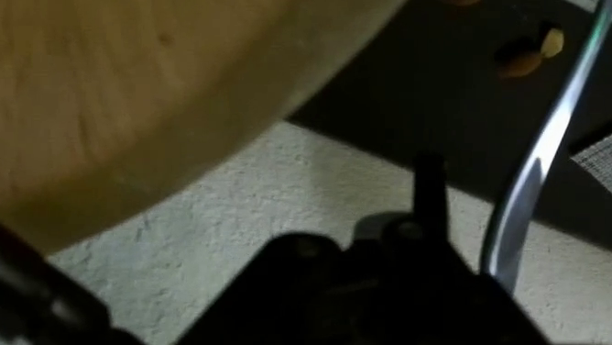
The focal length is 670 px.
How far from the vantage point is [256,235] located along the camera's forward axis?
0.912 ft

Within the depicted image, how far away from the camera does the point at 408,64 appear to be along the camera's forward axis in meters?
0.300

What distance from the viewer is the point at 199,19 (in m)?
0.096

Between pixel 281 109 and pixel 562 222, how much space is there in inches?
13.86

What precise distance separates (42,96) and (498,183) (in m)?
0.298

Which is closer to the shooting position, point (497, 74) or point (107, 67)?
point (107, 67)

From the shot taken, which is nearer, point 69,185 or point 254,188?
point 69,185

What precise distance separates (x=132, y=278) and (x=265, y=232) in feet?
0.196

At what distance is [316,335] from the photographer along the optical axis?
0.379 feet

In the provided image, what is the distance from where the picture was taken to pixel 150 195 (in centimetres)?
11.3

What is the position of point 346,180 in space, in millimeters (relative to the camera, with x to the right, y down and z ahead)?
(20, 4, 328)

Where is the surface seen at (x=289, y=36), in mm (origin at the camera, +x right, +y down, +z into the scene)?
(-2, -18, 88)

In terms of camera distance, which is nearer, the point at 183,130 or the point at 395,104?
the point at 183,130

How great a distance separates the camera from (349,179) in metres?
0.330

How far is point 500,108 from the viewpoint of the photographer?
12.73 inches

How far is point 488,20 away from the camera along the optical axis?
0.281m

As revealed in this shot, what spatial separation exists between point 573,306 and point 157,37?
1.118 ft

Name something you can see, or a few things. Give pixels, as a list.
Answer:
- metal spoon [560, 113]
